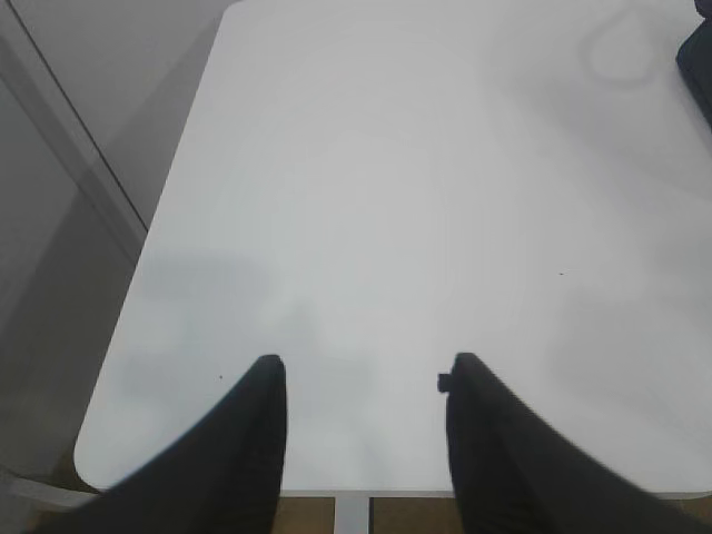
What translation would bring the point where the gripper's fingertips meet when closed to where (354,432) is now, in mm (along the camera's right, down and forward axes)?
(-3, 71, 188)

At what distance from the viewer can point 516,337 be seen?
0.339 meters

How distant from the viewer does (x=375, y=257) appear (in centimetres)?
38.5

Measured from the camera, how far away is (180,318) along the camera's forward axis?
1.190 ft

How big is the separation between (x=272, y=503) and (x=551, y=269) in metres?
0.305

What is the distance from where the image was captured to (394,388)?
0.323 metres

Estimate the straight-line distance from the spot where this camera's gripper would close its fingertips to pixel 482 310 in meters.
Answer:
0.245

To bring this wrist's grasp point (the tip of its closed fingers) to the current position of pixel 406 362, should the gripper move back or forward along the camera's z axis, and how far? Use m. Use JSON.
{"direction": "forward", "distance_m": 0.213}

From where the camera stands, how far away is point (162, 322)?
36.2 centimetres

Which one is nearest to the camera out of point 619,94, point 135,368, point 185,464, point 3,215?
point 185,464

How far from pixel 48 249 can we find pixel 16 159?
0.117m

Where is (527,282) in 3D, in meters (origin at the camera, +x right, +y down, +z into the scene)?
(0.114, 0.022, 0.364)

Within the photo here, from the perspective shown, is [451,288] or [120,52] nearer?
[451,288]

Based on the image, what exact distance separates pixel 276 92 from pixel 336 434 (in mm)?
330

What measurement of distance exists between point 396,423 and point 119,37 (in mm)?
552

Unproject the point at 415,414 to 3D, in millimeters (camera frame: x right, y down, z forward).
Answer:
(34, 94, 313)

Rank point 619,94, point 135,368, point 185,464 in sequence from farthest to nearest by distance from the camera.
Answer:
point 619,94 > point 135,368 > point 185,464

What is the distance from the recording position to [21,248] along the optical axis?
0.643 meters

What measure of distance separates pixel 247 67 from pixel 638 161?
36.3cm

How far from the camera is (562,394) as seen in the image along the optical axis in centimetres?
31.6

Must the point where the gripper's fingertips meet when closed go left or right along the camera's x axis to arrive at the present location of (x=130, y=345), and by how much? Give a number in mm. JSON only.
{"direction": "left", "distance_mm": 146}

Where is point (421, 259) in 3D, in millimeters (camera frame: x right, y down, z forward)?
(45, 7, 381)

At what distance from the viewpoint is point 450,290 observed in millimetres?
363

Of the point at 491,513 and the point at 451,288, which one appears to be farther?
the point at 451,288

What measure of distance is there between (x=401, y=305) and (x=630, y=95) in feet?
0.955

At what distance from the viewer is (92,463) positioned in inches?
12.08
